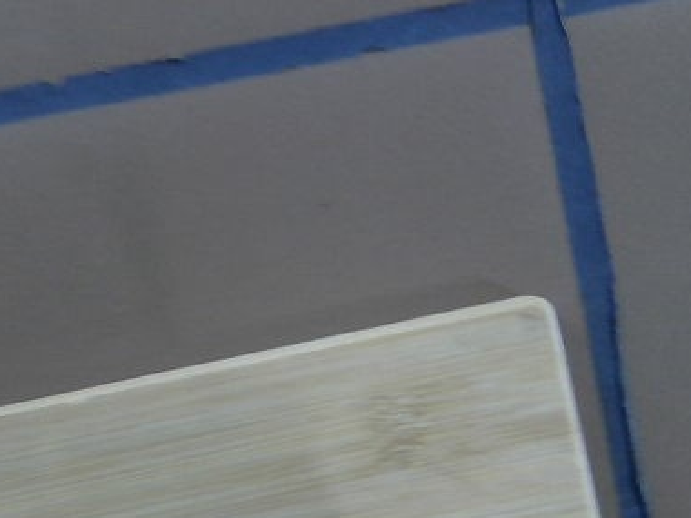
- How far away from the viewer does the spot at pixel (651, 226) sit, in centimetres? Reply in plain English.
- Looks like 23.2 centimeters.
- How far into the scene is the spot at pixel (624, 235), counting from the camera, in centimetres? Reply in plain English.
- Roughly 23.2 centimeters from the viewpoint.
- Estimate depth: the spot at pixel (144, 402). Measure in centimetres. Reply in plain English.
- That's 21.1 centimeters.
